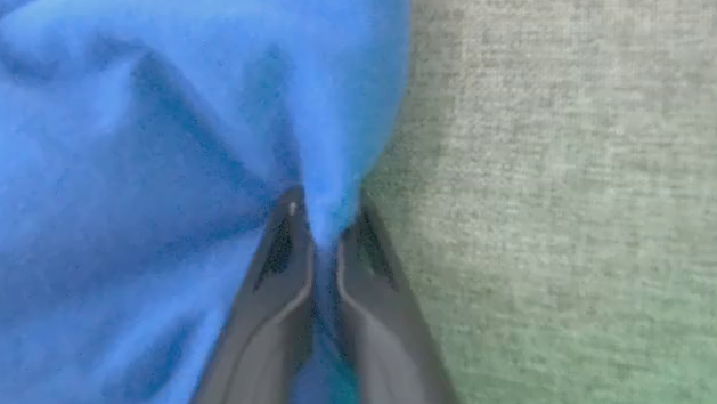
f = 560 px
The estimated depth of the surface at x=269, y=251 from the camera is 0.084m.
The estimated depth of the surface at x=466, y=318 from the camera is 0.090m.
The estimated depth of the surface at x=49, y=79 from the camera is 0.099m.
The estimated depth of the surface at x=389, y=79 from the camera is 0.088m.
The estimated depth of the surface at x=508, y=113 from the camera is 0.090m.
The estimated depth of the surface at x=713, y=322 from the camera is 0.081m.
